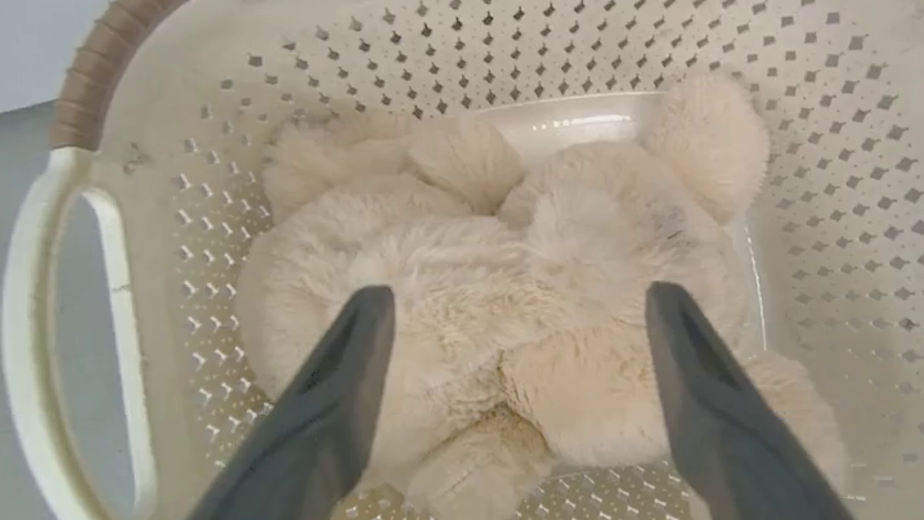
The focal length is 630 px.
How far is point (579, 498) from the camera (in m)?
0.26
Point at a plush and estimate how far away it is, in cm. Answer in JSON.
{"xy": [521, 252], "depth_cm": 19.2}
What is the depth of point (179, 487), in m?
0.20
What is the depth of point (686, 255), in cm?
23.8
